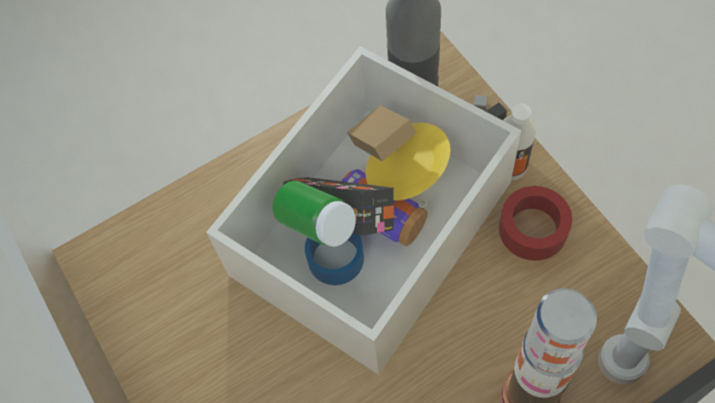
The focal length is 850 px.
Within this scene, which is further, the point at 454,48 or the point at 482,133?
the point at 454,48

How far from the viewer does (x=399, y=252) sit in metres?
1.403

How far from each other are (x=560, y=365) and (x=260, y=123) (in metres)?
1.723

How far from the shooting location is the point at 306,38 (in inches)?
107.19

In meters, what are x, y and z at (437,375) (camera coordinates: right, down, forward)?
(0.124, 0.267, 1.310)

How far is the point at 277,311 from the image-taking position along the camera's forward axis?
137.3 centimetres

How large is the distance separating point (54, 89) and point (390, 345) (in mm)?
1834

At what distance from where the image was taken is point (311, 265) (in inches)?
53.16

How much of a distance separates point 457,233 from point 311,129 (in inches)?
11.40

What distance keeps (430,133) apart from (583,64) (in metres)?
1.393

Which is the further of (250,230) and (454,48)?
(454,48)

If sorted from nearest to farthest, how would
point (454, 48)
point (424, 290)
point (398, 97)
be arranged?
point (424, 290) → point (398, 97) → point (454, 48)

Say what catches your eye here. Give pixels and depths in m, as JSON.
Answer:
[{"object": "box", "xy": [381, 133], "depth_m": 1.322}, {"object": "plate", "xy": [412, 163], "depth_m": 1.377}, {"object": "jar", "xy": [313, 213], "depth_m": 1.218}, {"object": "can", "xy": [560, 330], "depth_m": 0.942}]

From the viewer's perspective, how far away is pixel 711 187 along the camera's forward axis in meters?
2.398

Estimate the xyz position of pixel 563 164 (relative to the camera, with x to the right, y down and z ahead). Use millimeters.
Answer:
(596, -108, 2461)

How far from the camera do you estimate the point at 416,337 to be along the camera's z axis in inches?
52.70

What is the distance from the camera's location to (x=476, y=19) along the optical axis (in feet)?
8.913

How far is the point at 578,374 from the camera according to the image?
129.7 centimetres
